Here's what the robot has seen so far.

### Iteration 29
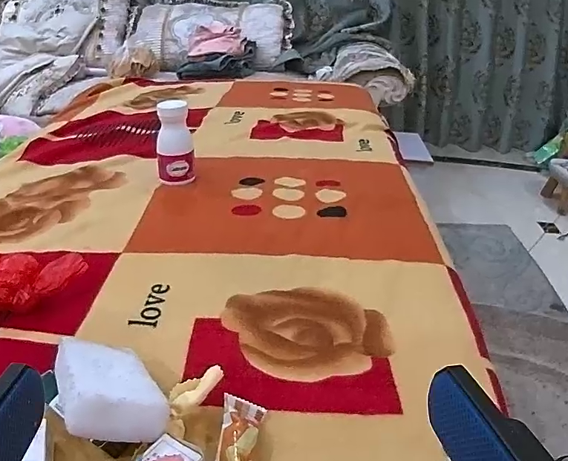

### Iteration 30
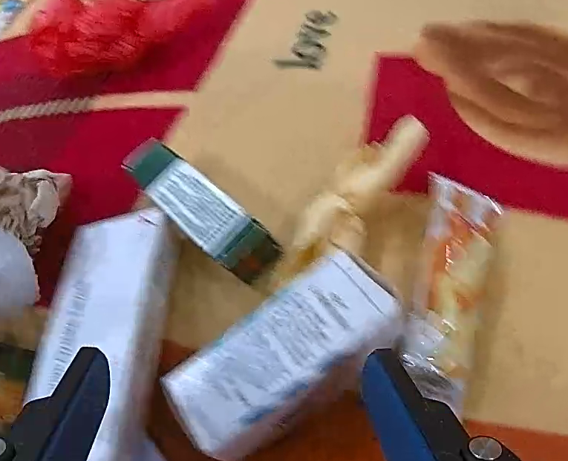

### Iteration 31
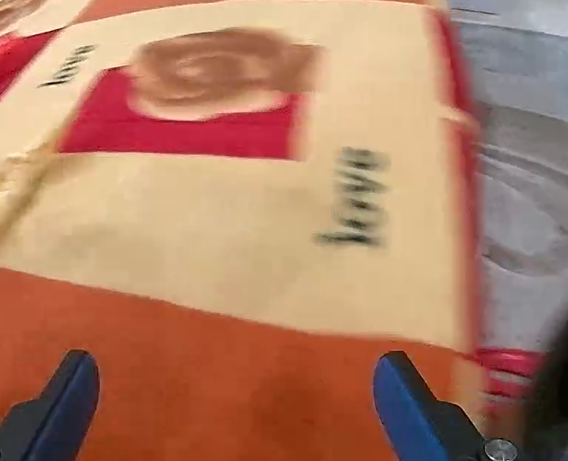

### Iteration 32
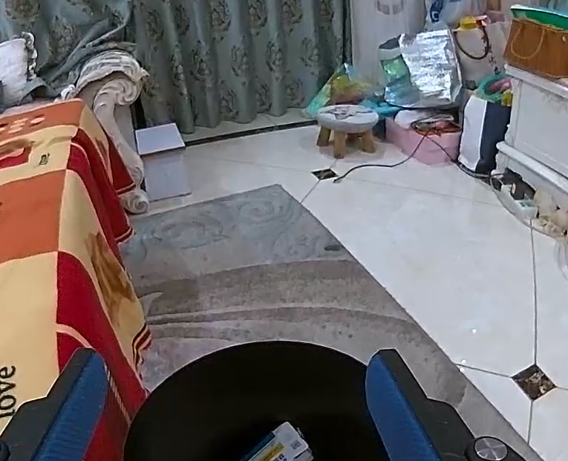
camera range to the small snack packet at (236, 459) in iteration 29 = 9 in
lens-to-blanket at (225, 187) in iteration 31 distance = 8 in
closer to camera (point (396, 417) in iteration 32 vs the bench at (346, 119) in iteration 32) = Point (396, 417) in iteration 32
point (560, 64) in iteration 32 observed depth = 49 in
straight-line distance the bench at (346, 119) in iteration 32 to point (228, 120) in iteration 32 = 29 in
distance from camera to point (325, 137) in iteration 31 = 9 in
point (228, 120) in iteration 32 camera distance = 93 in
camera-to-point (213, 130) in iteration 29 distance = 30 in
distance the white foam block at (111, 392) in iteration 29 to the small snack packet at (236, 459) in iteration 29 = 3 in
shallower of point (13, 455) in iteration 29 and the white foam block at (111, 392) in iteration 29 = Point (13, 455) in iteration 29
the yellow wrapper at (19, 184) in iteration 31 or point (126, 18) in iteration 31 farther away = Point (126, 18) in iteration 31
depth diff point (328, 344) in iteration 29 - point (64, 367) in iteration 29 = 4 in
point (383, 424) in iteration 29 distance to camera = 11 in
